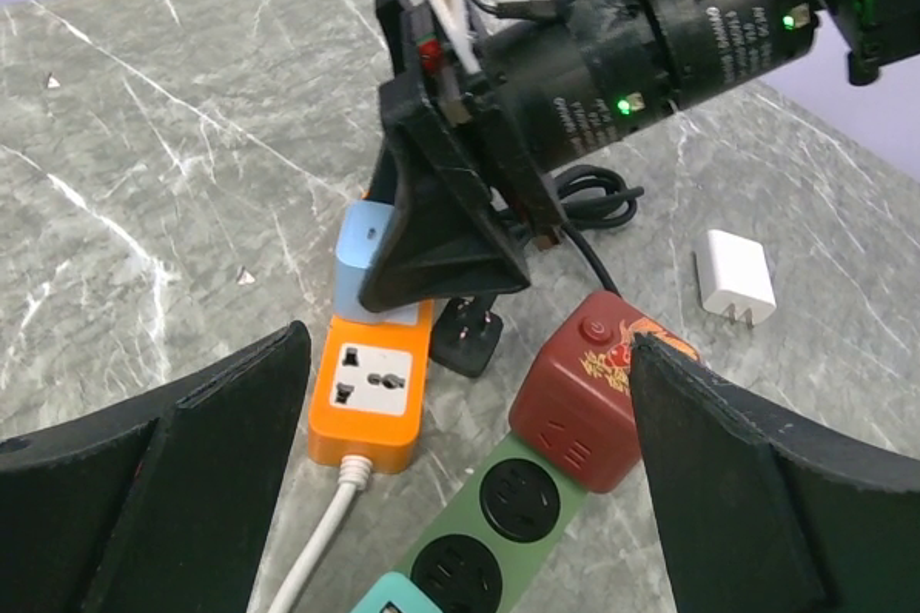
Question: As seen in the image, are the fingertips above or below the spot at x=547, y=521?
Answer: above

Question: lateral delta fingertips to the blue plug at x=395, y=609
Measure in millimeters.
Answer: 23 mm left

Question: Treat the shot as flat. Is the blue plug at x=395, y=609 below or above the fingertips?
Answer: below

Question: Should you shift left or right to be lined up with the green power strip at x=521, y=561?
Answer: right

